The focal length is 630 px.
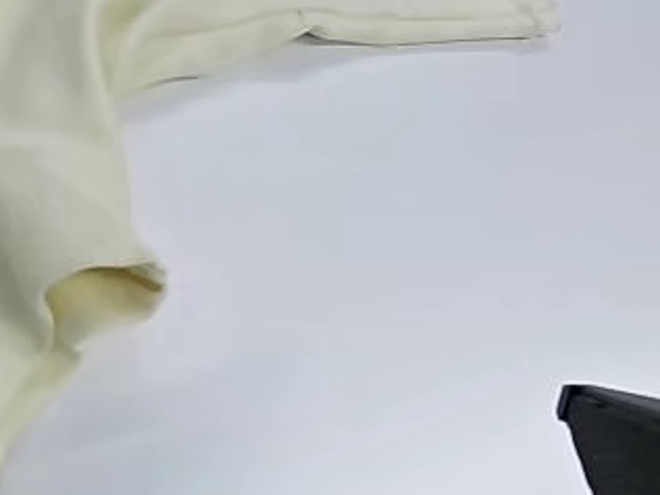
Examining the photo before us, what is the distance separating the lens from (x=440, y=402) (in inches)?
8.51

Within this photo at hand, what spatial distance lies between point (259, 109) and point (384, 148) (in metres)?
0.051

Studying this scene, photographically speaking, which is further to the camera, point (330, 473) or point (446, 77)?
point (446, 77)

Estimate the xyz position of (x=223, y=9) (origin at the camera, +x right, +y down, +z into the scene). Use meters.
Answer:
(-0.039, -0.084, 0.242)

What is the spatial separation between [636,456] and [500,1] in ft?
0.916

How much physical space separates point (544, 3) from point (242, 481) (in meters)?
0.273

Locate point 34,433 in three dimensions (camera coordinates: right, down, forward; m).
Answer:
(-0.075, 0.046, 0.148)

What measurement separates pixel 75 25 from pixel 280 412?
0.442 feet

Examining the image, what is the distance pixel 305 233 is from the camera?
0.222 meters

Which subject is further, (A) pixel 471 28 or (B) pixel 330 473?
(A) pixel 471 28

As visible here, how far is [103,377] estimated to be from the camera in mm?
164

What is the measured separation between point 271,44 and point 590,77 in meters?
0.162

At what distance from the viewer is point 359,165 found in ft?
0.808

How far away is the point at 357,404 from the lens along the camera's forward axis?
0.201 metres

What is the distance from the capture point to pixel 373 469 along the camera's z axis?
193 millimetres

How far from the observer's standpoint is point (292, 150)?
235 mm

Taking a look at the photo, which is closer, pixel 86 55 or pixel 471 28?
pixel 86 55

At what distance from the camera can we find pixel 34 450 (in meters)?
0.147

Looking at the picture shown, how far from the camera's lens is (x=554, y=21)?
33.4 cm

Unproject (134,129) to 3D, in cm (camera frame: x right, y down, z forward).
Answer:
(-6.3, -3.8, 20.8)

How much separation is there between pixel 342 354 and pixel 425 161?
93mm
